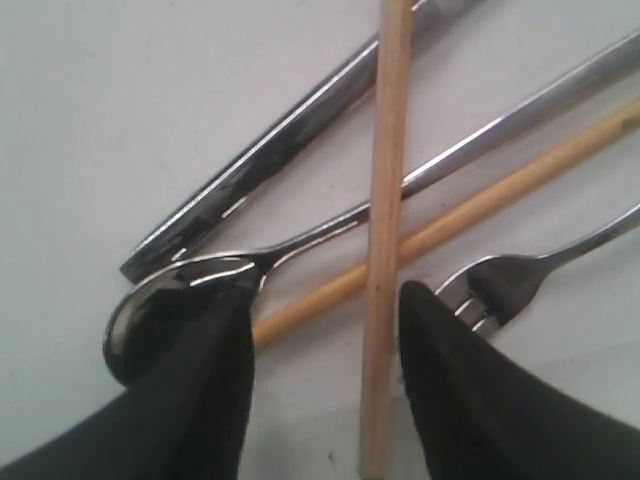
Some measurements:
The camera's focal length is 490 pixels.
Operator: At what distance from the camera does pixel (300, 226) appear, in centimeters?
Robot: 14.0
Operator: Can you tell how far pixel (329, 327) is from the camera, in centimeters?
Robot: 14.1
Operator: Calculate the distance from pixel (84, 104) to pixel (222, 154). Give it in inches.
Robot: 1.5
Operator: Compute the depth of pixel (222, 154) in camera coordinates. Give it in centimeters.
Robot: 13.8
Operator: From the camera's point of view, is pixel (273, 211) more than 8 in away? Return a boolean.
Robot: False
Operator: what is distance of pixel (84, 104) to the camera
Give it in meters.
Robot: 0.133
